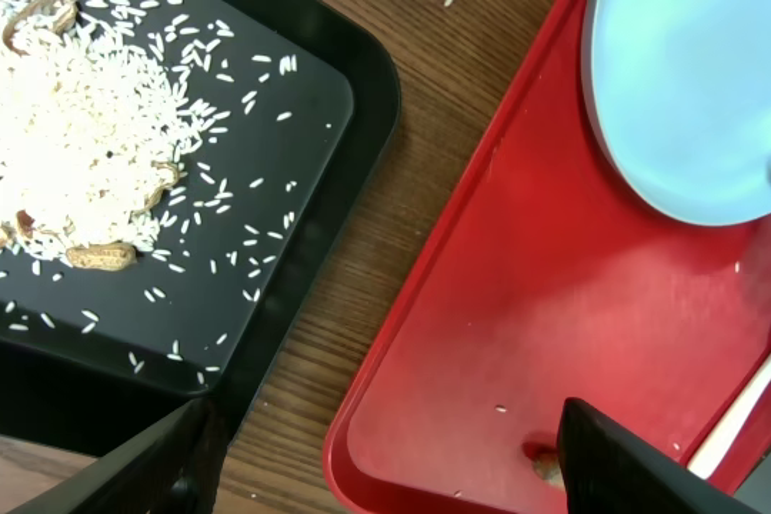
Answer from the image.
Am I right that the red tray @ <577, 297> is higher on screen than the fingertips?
Yes.
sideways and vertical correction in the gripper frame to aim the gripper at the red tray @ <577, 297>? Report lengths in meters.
Move the gripper 0.104 meters to the right and 0.061 meters down.
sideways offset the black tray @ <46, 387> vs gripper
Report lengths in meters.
Just about 0.142 meters to the left.
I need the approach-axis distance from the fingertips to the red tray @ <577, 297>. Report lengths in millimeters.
151 millimeters or so.
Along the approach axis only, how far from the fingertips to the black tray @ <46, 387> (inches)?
The black tray @ <46, 387> is 3.0 inches ahead.
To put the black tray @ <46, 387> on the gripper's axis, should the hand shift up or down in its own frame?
The gripper should go down.
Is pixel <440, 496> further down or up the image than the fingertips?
In the image, pixel <440, 496> appears further down.
